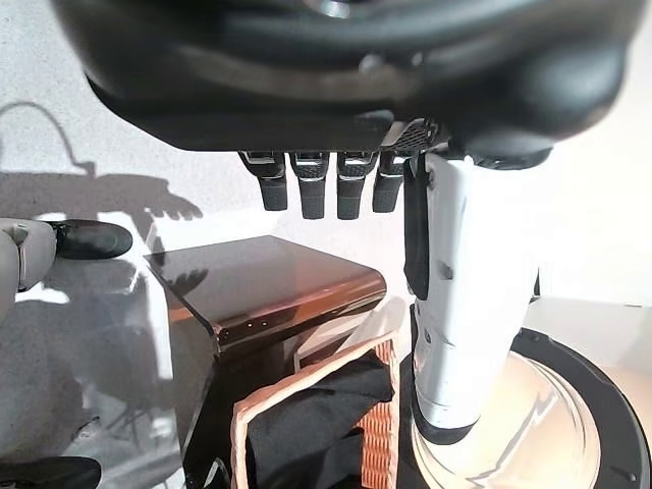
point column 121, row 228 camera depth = 55.9 cm
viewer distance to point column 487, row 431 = 53.0 cm
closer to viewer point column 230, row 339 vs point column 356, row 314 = point column 230, row 339
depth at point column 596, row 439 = 44.3 cm
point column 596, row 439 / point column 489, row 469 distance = 15.4 cm
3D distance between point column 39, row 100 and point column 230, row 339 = 50.0 cm
